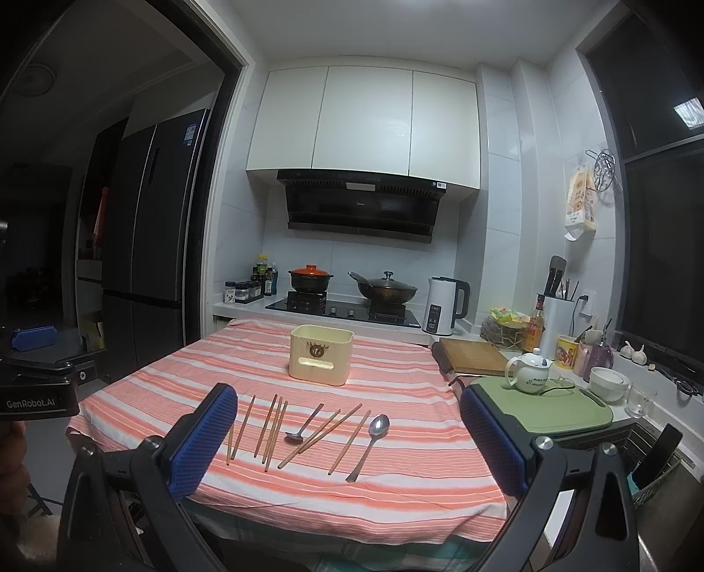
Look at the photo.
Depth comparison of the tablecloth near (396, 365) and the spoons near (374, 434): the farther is the tablecloth.
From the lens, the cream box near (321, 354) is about 70.7 cm away.
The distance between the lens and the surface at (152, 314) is 121.8 cm.
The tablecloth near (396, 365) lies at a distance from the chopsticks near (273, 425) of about 51.7 cm.
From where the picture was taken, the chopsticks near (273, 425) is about 49.4 cm away.
